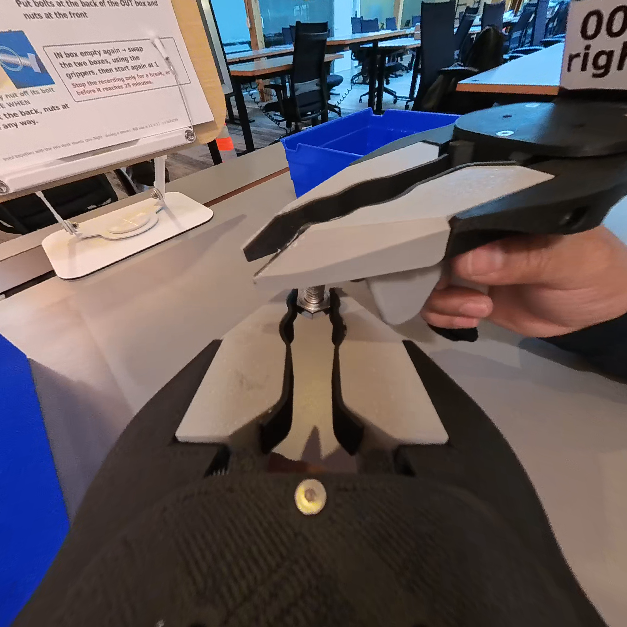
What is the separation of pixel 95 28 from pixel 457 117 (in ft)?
1.391

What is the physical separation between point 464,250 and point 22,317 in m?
0.432

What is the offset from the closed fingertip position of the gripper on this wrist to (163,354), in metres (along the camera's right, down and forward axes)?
(-0.141, 0.053, 0.096)

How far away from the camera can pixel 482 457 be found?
0.060m

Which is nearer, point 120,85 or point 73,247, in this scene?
point 120,85

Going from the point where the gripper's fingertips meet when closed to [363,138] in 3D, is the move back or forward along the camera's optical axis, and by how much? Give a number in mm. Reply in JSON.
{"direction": "forward", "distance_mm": 312}

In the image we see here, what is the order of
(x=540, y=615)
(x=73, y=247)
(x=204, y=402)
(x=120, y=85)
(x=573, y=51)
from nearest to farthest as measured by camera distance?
(x=540, y=615), (x=204, y=402), (x=573, y=51), (x=120, y=85), (x=73, y=247)

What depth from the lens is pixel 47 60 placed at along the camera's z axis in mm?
240

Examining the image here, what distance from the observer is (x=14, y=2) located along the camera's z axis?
0.716ft

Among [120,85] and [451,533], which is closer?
[451,533]

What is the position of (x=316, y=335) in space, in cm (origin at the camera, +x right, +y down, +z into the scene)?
(0.3, 2.1, 25.2)

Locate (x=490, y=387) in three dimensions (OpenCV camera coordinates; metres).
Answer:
(0.139, 0.058, 0.206)

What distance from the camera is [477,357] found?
0.225 meters

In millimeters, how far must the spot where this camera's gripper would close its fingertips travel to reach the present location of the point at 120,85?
329

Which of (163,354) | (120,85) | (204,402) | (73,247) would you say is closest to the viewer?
(204,402)

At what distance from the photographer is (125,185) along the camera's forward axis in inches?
80.38

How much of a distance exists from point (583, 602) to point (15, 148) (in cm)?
42.5

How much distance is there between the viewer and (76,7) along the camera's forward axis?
241mm

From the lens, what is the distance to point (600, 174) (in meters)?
0.081

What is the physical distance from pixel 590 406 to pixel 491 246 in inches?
7.37

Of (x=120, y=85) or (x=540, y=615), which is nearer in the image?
(x=540, y=615)

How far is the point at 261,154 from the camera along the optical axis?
63.6cm

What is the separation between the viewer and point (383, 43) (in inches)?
133.14

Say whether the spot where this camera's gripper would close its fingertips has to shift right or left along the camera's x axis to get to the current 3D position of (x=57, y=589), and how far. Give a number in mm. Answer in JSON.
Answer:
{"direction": "left", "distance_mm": 41}

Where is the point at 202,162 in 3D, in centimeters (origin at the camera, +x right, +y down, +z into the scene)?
(-128.4, -175.3, 304.7)

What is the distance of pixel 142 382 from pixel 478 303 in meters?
0.261

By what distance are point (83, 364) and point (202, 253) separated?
18.5 centimetres
